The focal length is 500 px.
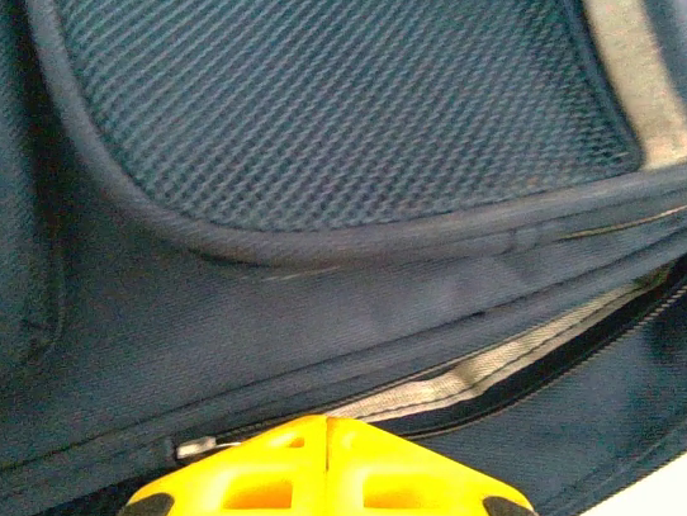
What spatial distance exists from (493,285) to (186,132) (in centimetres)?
6.5

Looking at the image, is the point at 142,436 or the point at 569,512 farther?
the point at 569,512

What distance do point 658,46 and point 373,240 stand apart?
6.7 centimetres

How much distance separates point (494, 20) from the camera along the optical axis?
0.325 feet

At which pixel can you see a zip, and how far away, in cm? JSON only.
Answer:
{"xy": [195, 446], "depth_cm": 9.4}

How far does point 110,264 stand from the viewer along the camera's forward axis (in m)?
0.10

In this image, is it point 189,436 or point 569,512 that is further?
point 569,512

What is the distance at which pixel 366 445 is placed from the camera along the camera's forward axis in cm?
8.0

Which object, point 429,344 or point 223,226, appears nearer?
point 223,226

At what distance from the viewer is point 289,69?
0.09 m

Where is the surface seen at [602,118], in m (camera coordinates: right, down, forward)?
(0.049, -0.026, 0.096)

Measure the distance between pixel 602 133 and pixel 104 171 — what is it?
0.09 meters

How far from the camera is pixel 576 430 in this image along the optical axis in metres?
0.12

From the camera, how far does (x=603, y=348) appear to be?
0.419 feet

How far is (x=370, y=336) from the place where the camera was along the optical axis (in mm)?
98

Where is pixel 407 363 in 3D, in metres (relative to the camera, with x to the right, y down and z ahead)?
(0.013, 0.021, 0.102)

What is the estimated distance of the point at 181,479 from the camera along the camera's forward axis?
2.64 inches
